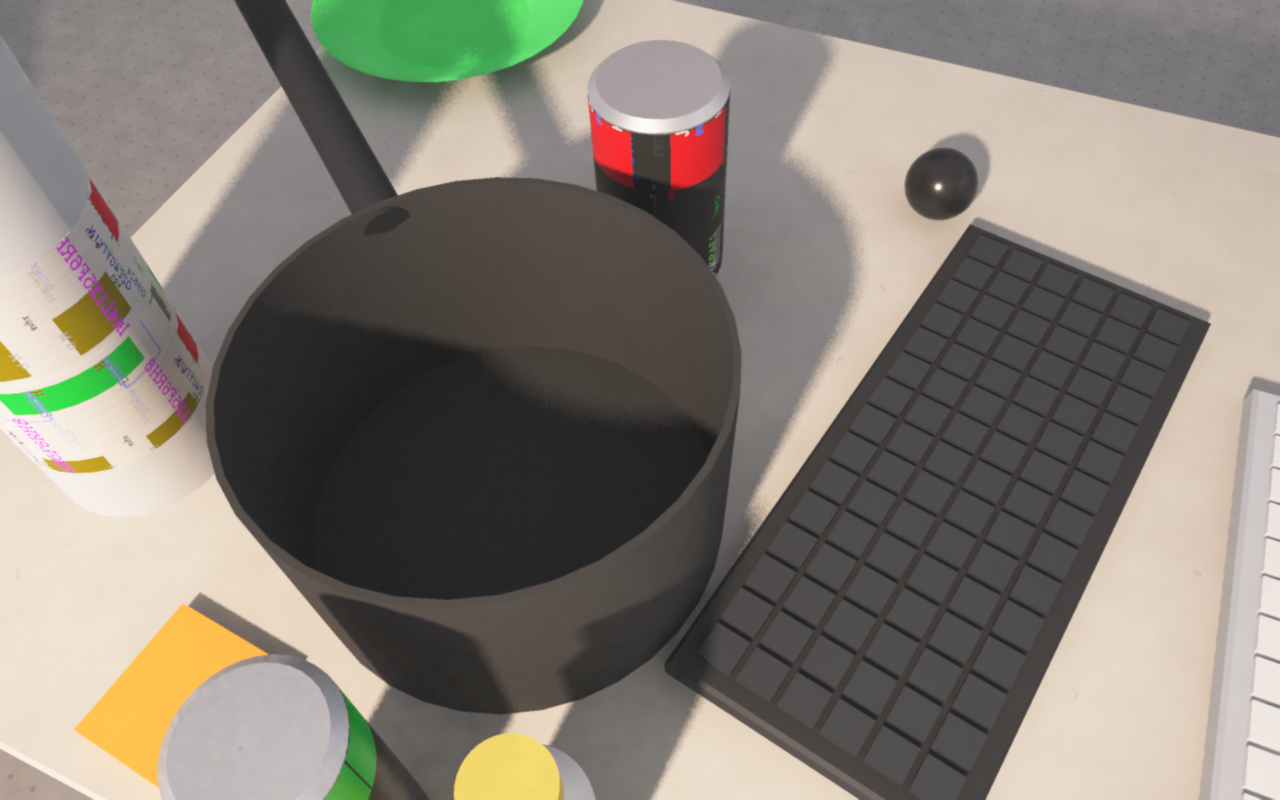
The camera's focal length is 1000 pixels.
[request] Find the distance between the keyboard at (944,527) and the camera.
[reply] Approx. 17.2 in
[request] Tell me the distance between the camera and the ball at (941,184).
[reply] Approx. 21.1 in
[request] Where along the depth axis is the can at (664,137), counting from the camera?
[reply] Approx. 17.4 in
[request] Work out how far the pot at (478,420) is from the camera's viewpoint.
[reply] Approx. 19.4 in
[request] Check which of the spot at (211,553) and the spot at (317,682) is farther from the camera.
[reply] The spot at (211,553)
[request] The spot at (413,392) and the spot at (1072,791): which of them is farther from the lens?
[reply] The spot at (413,392)
